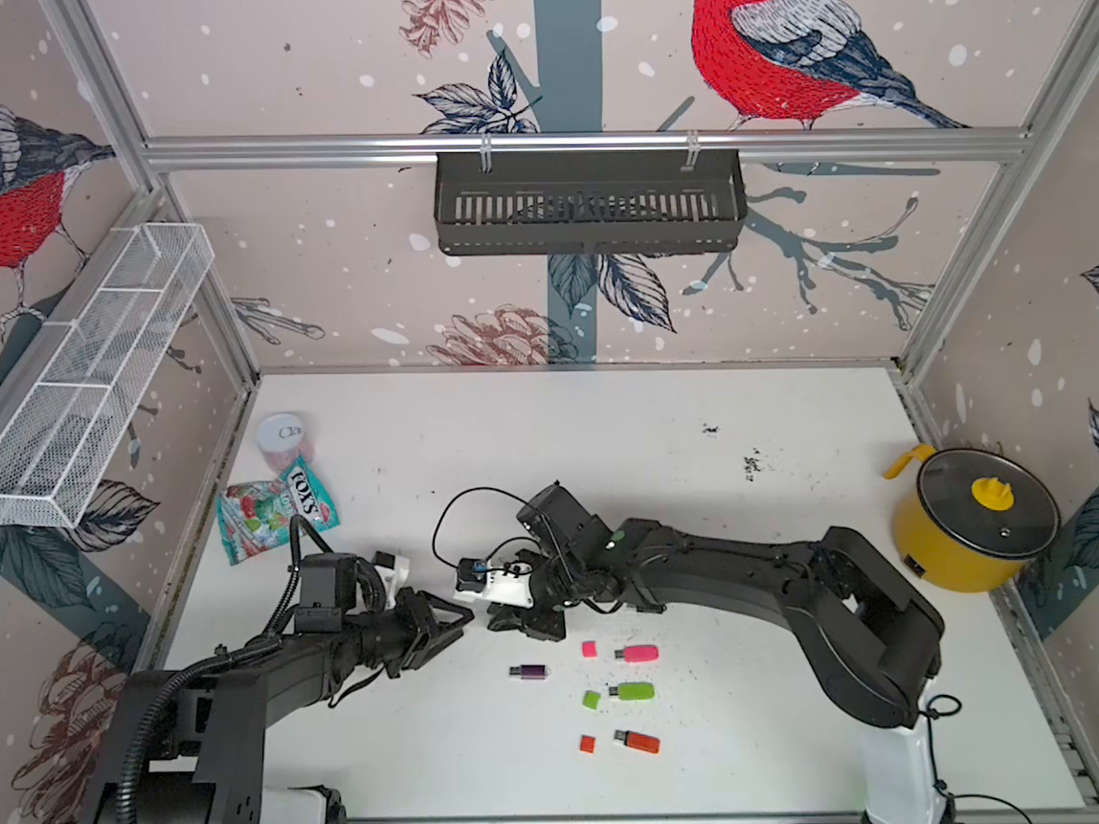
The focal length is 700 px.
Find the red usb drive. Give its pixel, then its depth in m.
(624, 736), 0.833 m
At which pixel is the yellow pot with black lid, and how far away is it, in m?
(970, 520), 0.925 m
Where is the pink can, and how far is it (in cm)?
(283, 439), 107.5 cm
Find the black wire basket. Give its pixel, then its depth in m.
(562, 201), 1.081 m
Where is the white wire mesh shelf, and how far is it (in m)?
(86, 372), 0.800 m
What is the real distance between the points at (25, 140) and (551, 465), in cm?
77.1
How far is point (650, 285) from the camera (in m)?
1.17
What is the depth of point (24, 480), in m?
0.70
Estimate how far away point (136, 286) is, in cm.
89.8
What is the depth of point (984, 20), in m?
0.85
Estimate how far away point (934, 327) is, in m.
1.20
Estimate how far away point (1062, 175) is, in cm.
92.8
